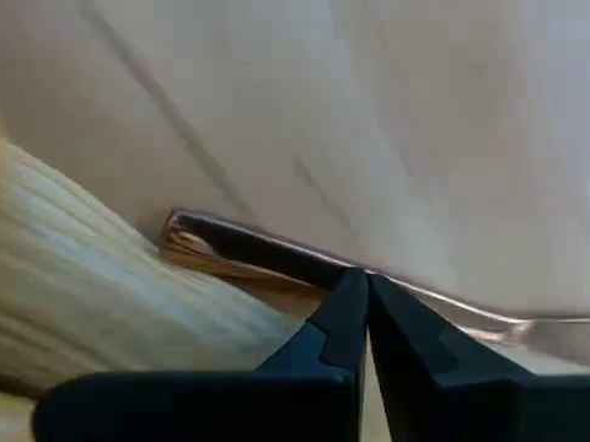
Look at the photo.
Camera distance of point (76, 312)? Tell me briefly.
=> From the lens, point (76, 312) is about 9.4 cm away.
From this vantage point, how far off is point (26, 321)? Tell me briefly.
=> The picture puts point (26, 321) at a depth of 9.3 cm.
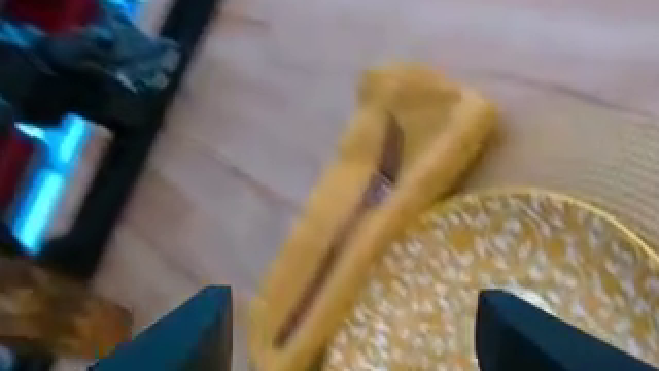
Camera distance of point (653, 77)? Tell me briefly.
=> From the lens, point (653, 77) is about 35.5 cm away.
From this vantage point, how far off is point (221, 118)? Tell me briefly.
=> The picture puts point (221, 118) at a depth of 63.7 cm.
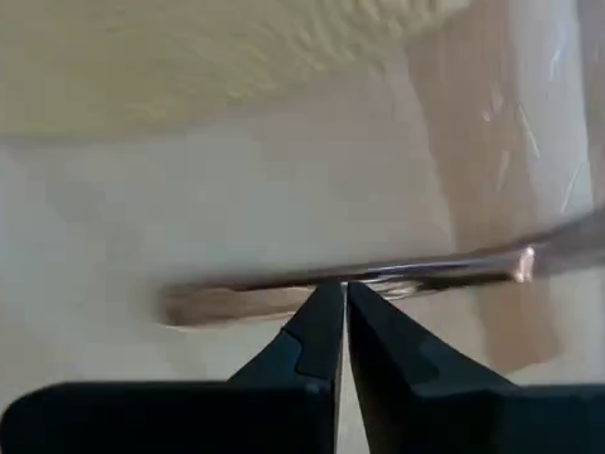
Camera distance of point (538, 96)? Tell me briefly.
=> From the lens, point (538, 96) is about 10.9 cm away.
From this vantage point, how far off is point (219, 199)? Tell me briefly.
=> The picture puts point (219, 199) at a depth of 11.5 cm.
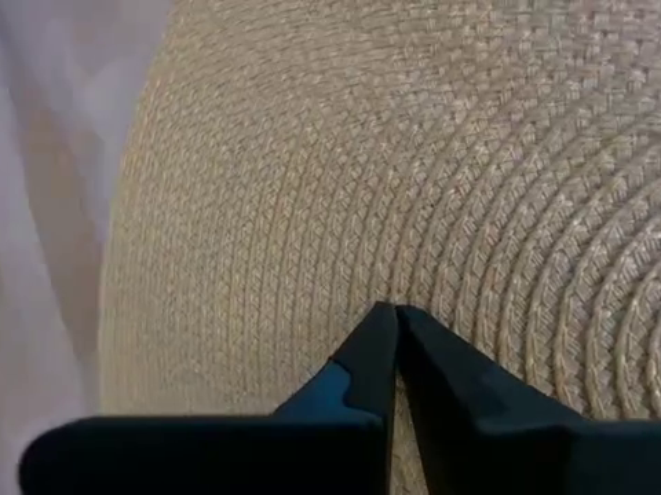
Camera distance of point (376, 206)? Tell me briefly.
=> From the lens, point (376, 206) is about 10.8 cm away.
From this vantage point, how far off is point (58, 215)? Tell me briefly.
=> The picture puts point (58, 215) at a depth of 15.9 cm.
